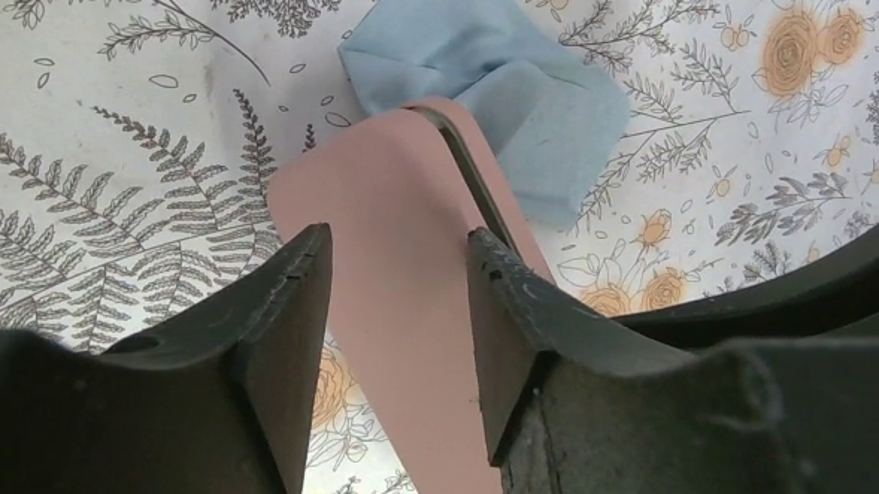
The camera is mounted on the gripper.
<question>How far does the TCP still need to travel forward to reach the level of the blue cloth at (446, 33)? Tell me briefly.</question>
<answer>98 millimetres ahead.</answer>
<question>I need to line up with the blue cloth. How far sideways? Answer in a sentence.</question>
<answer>I'd say 18 millimetres right.</answer>
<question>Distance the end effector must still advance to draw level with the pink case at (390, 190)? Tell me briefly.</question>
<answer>13 millimetres or so.</answer>
